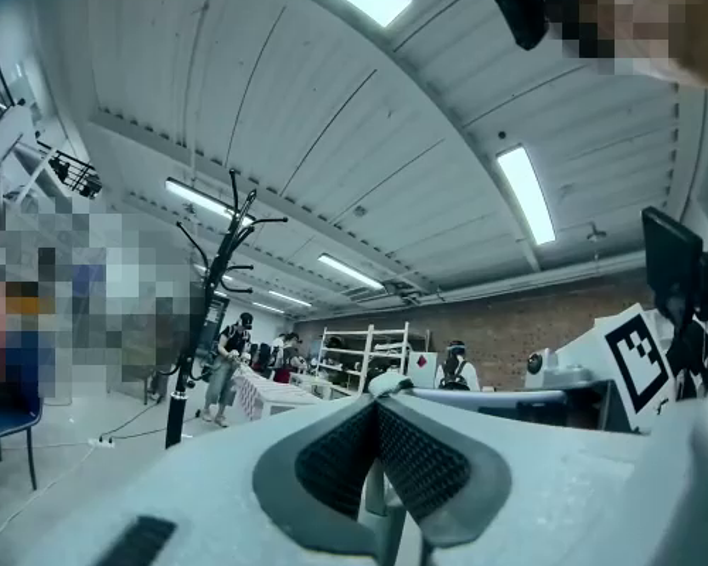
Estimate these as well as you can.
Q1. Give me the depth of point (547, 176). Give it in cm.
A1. 136 cm

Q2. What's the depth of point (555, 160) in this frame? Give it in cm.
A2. 120 cm

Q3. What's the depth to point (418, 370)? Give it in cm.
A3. 300 cm

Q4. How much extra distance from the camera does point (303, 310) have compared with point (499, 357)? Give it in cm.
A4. 248 cm

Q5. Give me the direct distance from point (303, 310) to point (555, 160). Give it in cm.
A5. 514 cm

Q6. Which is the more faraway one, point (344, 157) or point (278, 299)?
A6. point (278, 299)

